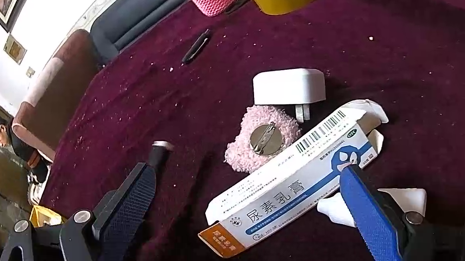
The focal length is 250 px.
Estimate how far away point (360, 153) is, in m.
0.135
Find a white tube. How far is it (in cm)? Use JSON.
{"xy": [334, 210], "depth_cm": 12.3}
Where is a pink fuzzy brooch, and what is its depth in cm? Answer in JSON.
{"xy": [263, 136], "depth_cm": 16.9}
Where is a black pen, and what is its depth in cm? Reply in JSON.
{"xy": [196, 46], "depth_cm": 36.0}
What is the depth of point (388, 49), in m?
0.182
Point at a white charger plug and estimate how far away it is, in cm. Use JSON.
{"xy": [288, 87], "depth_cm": 17.1}
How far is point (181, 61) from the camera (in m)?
0.376
